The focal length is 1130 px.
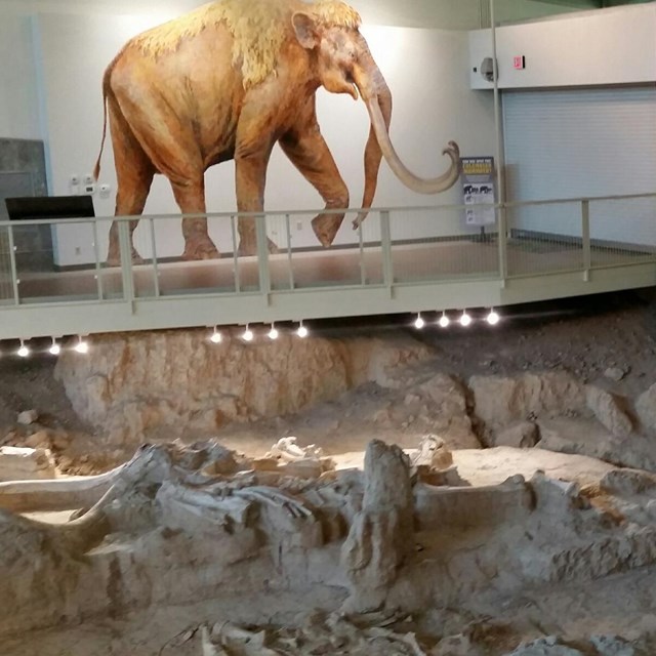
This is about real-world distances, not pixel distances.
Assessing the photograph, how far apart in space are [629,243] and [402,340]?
383 centimetres

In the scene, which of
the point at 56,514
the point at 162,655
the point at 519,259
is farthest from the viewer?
the point at 519,259

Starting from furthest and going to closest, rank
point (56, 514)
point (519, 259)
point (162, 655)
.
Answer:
point (519, 259) > point (56, 514) > point (162, 655)

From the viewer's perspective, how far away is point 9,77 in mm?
17438

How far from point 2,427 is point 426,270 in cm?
668

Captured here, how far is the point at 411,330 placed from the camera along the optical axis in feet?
60.3

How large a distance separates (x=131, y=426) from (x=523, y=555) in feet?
23.0

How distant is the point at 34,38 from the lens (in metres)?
17.5

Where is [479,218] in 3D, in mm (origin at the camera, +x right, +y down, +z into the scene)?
(2114, -1526, 15805)

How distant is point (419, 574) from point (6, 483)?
17.6 ft

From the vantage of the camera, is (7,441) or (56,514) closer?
(56,514)

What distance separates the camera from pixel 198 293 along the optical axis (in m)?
15.5

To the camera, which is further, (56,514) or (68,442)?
(68,442)

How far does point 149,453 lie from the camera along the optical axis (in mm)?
13070

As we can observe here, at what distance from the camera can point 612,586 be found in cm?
1182

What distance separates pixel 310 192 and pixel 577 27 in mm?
4998

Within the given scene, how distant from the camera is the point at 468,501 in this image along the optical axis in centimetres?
1235

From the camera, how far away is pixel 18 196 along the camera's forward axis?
57.7ft

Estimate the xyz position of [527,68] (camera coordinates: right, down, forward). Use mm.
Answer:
(3331, -4342, 18891)

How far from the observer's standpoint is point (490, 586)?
11703 millimetres

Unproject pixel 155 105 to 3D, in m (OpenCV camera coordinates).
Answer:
(-2.61, -3.36, 17.06)

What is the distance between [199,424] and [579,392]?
5.75 meters
